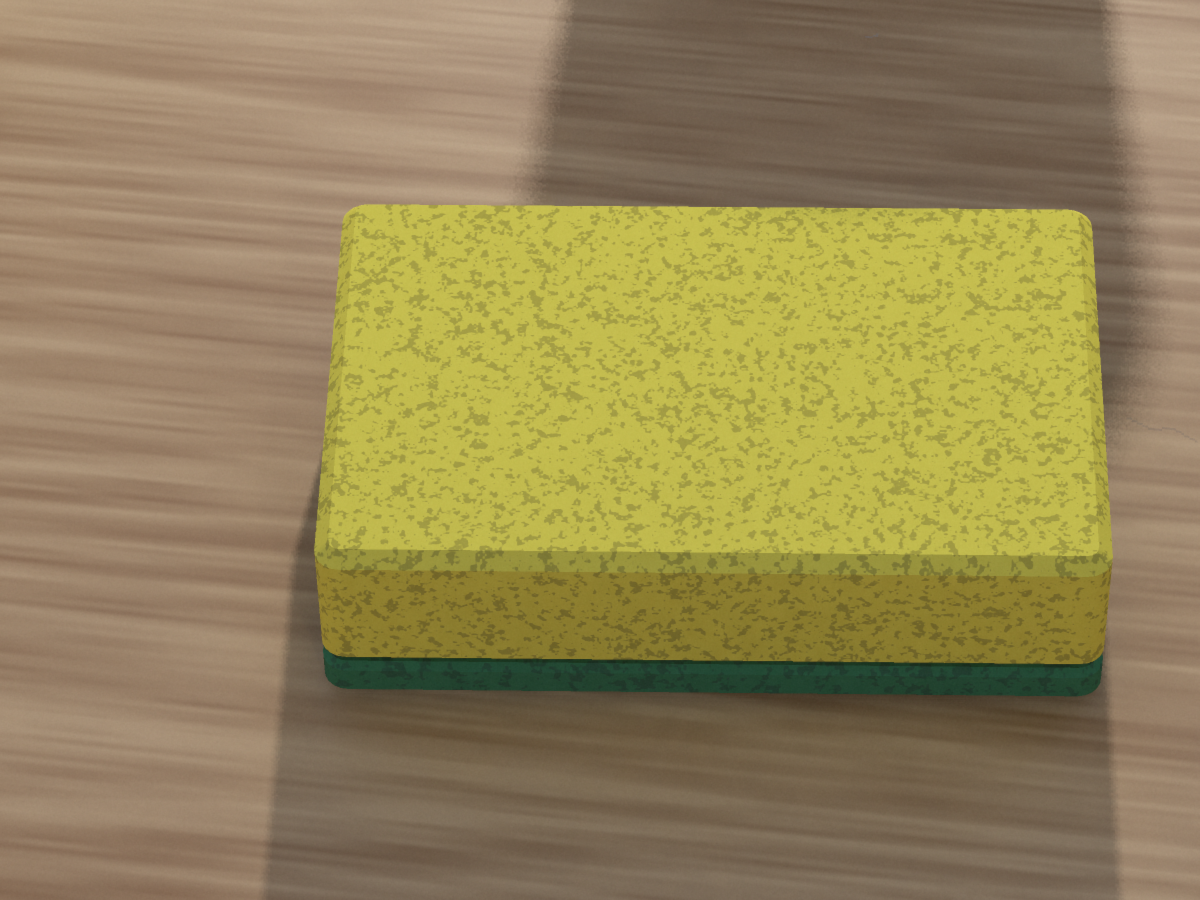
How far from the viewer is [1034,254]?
0.689 metres

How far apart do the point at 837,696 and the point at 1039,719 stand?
2.8cm

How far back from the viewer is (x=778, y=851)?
2.139ft

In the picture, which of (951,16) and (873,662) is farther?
(951,16)

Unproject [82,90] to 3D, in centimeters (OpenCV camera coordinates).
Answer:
(-8.2, -5.7, 75.6)

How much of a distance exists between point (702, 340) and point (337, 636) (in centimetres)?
6.7

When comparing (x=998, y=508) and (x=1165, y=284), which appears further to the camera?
(x=1165, y=284)

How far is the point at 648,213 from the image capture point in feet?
2.281

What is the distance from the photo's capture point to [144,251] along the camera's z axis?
73.2 cm

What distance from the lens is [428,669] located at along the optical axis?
668 mm

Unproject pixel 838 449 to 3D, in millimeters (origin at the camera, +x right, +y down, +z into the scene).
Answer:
(33, 0, 663)

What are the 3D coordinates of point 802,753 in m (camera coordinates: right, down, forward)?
(0.028, 0.042, 0.664)

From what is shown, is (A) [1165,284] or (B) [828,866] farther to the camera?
(A) [1165,284]

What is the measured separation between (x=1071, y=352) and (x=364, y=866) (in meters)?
0.123

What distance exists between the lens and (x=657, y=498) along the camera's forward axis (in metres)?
0.658

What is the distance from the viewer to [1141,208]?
735mm

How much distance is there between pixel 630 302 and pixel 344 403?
4.4 centimetres

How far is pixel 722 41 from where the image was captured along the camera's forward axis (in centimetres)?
76.2

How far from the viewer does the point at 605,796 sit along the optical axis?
25.94 inches

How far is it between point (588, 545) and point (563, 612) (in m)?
0.011

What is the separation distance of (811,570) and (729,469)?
0.067 ft
